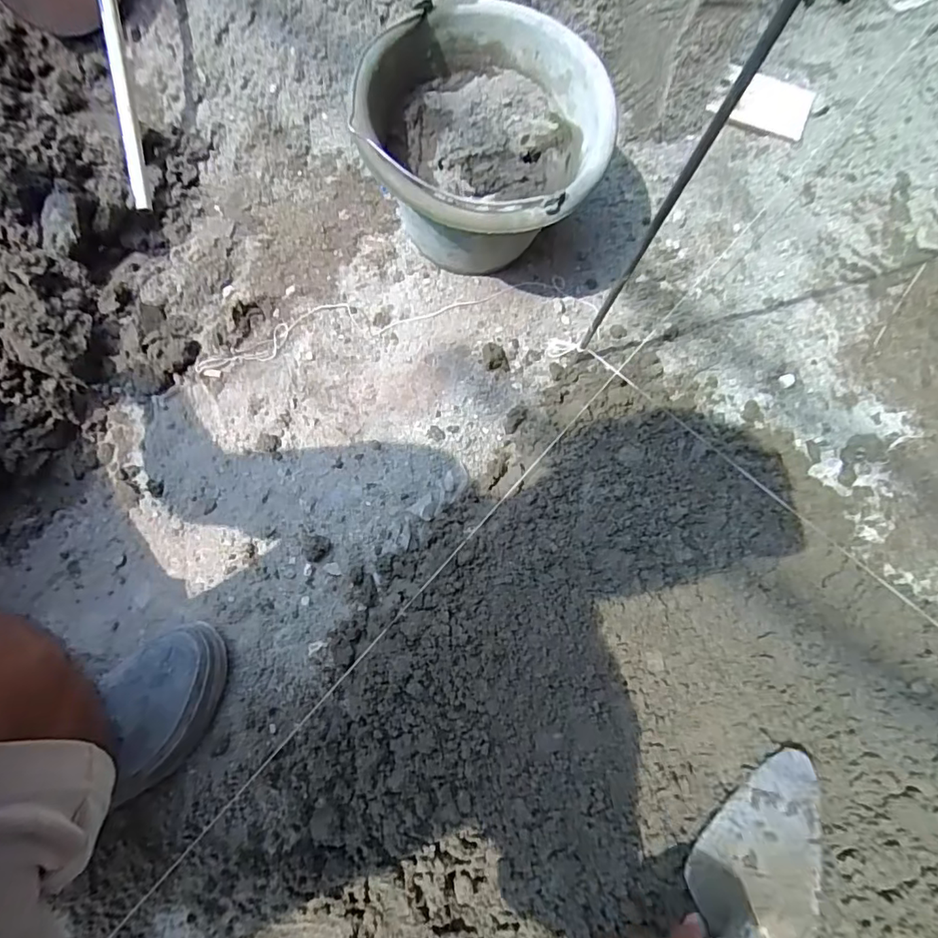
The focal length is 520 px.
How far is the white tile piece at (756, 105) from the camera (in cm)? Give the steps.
Endpoints: (717, 88), (807, 119)
Physical span ≈ 13.6 cm
Span in the image = √((807 - 717)² + (119 - 88)²) = 95 px
Depth = focal length · physical span / span in the image = 520 · 13.6 / 95 = 74.4 cm
